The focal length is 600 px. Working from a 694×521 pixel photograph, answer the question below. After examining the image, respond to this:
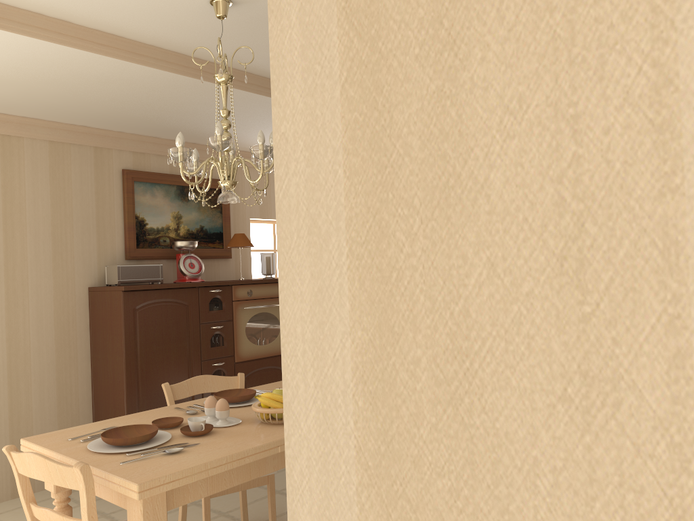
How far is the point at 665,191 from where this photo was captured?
0.67 feet

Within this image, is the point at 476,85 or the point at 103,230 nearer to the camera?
the point at 476,85

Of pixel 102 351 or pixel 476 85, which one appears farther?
pixel 102 351

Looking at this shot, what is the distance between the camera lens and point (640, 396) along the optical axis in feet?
0.69

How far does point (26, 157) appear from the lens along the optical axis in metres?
4.04

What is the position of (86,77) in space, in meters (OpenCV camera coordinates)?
(-1.42, -1.00, 3.28)

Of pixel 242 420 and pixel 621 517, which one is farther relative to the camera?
pixel 242 420

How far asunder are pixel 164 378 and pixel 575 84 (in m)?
4.31

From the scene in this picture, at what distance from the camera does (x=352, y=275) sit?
30 centimetres

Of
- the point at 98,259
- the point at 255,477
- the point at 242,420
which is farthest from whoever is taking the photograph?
the point at 98,259

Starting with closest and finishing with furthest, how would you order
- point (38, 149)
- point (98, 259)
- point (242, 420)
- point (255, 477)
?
point (255, 477) < point (242, 420) < point (38, 149) < point (98, 259)

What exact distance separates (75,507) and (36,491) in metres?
0.49

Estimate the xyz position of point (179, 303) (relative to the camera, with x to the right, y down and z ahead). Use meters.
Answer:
(-1.21, 0.31, 4.34)

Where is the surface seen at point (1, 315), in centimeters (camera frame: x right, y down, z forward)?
(-223, 35, 389)

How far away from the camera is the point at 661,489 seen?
206 millimetres

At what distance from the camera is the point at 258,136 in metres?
2.49

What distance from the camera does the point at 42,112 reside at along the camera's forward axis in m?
3.92

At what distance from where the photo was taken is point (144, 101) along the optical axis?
3.76 meters

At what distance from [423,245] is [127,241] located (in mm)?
4581

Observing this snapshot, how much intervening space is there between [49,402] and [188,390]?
1.45 m

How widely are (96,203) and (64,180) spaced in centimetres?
27

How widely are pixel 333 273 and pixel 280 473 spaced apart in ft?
13.7

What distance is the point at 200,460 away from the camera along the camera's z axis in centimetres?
202
